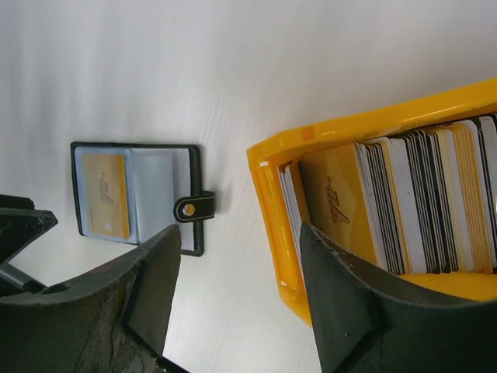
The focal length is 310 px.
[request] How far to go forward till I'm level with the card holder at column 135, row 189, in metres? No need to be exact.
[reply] Close to 0.11 m.
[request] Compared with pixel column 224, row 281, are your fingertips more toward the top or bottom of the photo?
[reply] The fingertips are closer to the top edge than pixel column 224, row 281.
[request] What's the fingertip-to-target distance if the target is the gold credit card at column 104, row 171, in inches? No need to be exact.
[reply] That's about 8 in.
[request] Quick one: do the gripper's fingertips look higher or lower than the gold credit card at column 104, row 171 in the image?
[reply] In the image, the gripper's fingertips appear lower than the gold credit card at column 104, row 171.
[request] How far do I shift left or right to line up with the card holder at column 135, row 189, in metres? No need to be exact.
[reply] 0.11 m left or so.
